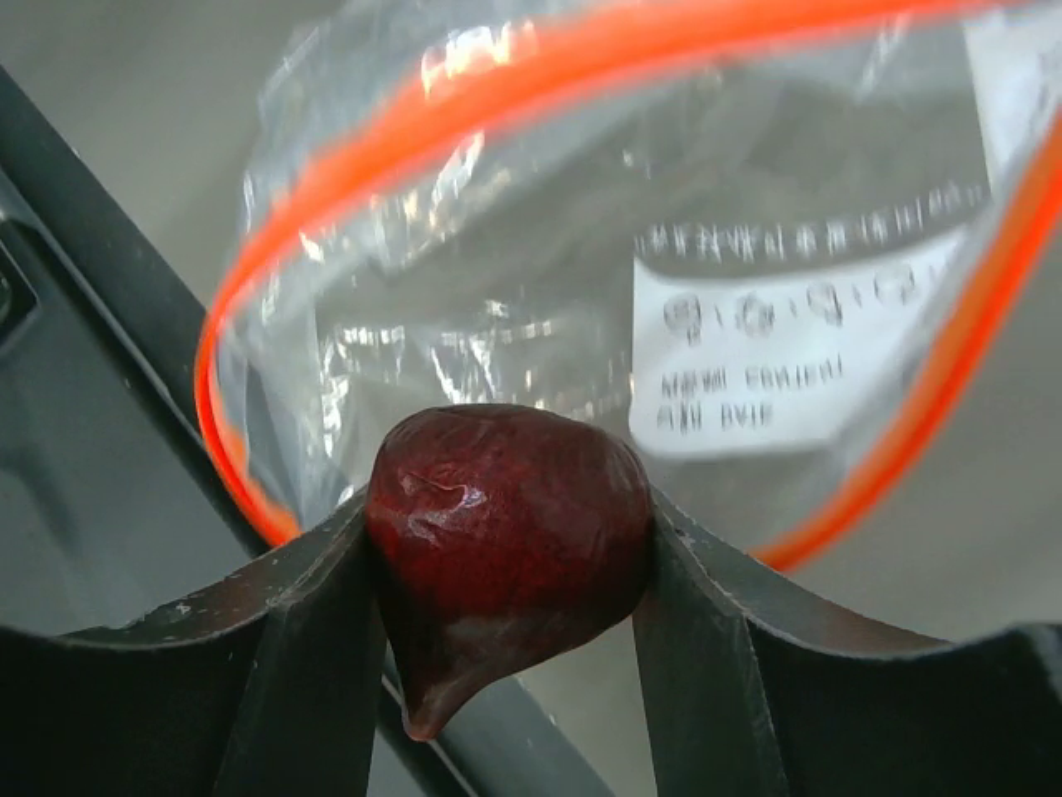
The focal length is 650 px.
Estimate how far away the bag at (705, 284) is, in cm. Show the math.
Real size ~ 24.9 cm
Endpoints: (223, 284), (1023, 284)
Size in the image = 1023 - 223 = 800 px
Depth = focal length * real size / size in the image = 650 * 24.9 / 800 = 20.2 cm
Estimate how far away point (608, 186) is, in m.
0.202
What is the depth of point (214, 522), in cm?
21.5
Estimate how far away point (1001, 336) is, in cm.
16.7
